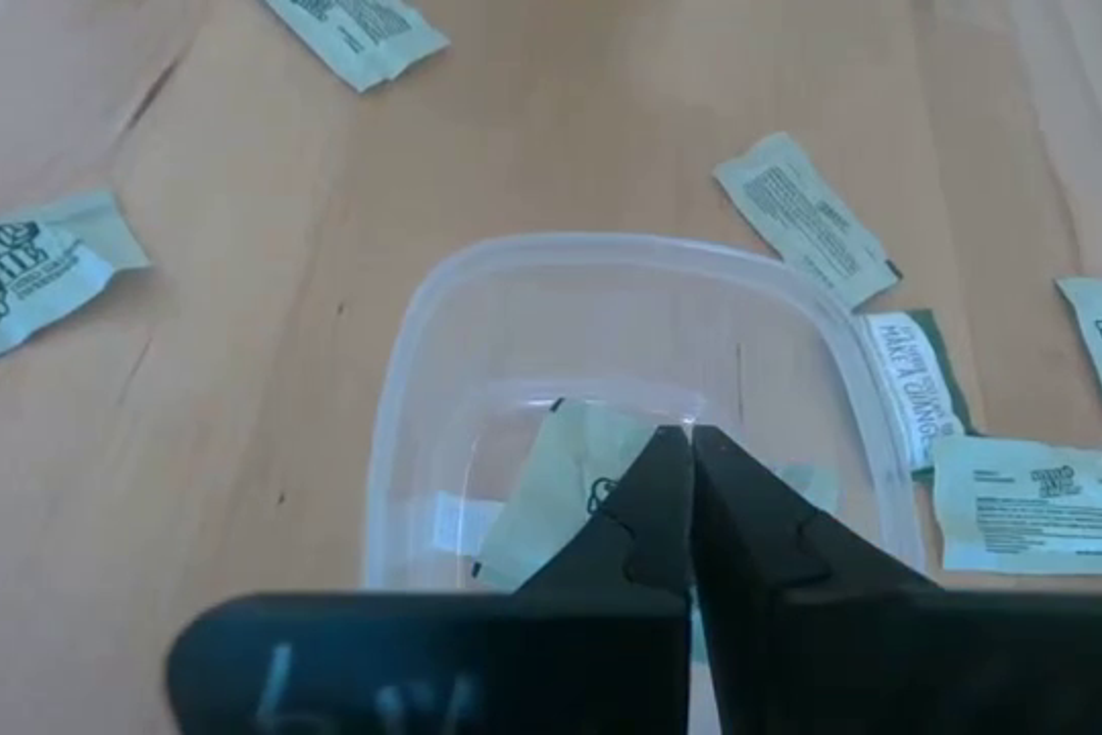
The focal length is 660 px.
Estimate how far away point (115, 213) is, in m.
0.156
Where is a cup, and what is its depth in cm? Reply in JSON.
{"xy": [558, 323], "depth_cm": 17.0}
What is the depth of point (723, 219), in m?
0.196
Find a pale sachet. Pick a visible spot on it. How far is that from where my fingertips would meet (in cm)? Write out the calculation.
Where the fingertips would meet: pixel (681, 477), depth ≈ 10.9 cm
Pale sachet: pixel (558, 491), depth ≈ 14.7 cm
Ahead = object depth - fingertip depth = 14.7 - 10.9 = 3.8 cm
Right of the fingertips ≈ -2.4 cm
Down from the fingertips ≈ 1.0 cm
Straight-line distance = √(ahead² + right² + down²) = √(3.8² + (-2.4)² + 1.0²) = 4.6 cm
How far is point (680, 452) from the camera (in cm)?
9.6
